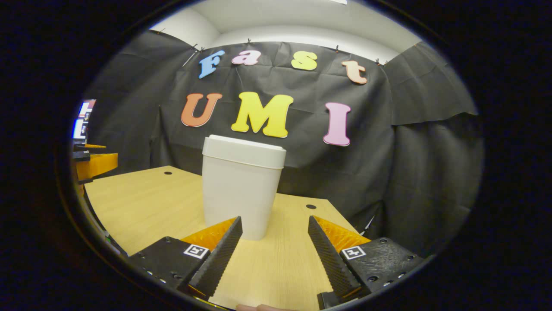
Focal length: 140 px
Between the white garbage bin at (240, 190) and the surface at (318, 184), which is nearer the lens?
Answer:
white garbage bin at (240, 190)
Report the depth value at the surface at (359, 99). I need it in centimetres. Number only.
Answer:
70.0
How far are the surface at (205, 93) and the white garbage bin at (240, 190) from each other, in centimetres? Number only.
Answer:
92.3
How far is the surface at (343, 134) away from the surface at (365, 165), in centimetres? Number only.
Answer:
26.7
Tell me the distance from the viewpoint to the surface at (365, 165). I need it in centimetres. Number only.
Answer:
74.0
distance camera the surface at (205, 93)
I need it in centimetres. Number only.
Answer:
80.1
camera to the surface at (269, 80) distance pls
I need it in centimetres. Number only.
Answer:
78.6
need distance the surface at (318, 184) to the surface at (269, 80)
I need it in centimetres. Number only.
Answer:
83.3
